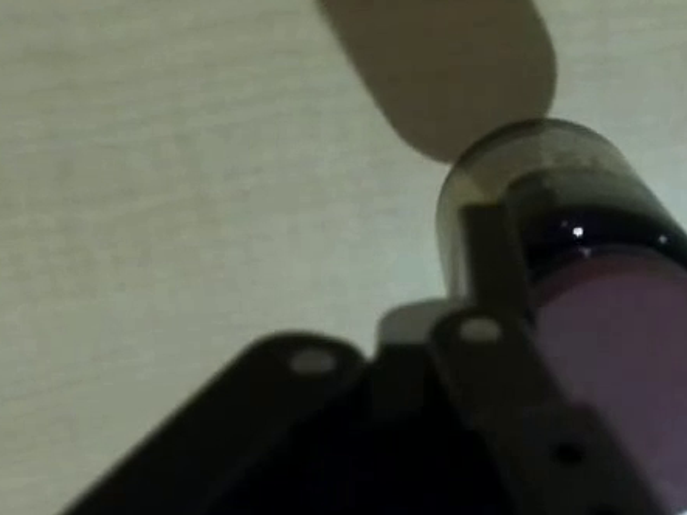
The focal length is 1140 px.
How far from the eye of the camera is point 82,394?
1.069 feet

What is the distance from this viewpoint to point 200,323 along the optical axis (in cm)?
31.9

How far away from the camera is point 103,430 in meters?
0.33

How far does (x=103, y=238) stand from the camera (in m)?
0.31

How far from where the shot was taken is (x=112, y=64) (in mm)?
299

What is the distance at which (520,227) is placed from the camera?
180mm

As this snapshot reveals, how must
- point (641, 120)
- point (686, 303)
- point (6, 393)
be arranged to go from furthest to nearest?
1. point (6, 393)
2. point (641, 120)
3. point (686, 303)

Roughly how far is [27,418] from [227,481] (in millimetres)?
239

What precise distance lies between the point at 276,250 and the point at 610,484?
8.79 inches

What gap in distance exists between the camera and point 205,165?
30.6 centimetres

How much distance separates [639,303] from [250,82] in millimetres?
162

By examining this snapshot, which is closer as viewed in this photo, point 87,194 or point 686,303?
point 686,303

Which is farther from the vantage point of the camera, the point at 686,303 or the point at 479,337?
the point at 686,303

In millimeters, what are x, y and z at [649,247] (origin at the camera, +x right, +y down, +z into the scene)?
(47, -2, 173)

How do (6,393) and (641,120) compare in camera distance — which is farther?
(6,393)

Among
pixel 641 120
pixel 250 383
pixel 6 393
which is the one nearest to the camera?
pixel 250 383

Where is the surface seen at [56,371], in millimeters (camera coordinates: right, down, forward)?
(-78, 31, 324)

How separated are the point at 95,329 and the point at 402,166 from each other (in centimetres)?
9.5

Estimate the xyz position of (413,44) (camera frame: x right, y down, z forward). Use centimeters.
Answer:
(1.8, -5.6, 29.5)

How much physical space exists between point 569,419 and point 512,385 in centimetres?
1.4

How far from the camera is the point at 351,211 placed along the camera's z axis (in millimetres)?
308

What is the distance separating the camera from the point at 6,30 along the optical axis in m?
0.30

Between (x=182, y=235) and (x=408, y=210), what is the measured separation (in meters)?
0.06
